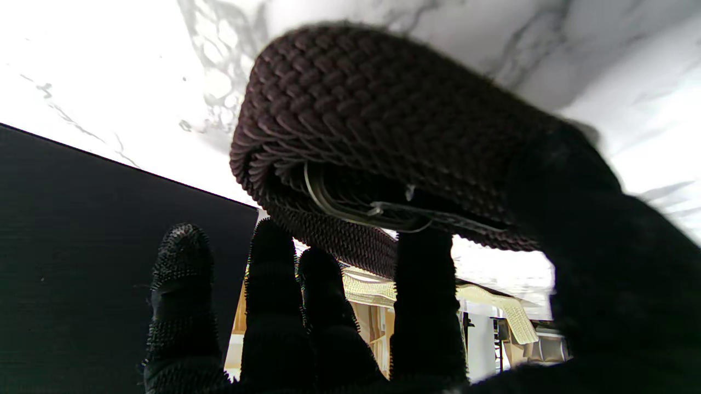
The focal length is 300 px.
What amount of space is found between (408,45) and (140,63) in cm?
8.4

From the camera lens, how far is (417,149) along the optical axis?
71 millimetres

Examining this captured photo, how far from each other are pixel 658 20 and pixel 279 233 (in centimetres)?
13.4

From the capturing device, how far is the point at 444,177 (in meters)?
0.07

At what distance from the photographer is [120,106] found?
11.8 centimetres

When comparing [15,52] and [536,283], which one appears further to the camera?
[536,283]

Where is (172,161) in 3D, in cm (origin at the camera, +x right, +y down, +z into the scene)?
(-9.1, -2.1, 16.0)

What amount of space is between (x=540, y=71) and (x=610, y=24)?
1.7cm

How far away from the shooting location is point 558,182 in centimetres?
6.3

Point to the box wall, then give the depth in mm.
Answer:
[110, 231], 151 mm

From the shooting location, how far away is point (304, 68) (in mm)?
77

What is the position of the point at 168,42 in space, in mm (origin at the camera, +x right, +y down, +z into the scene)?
(-50, -46, 86)

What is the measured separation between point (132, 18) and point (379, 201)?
0.288 ft

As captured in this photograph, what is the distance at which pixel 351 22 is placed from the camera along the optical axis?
7.4 cm

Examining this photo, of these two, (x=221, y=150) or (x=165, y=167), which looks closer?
(x=221, y=150)

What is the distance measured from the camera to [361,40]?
0.07 meters

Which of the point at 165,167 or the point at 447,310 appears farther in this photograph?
the point at 165,167

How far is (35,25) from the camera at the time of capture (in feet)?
0.28
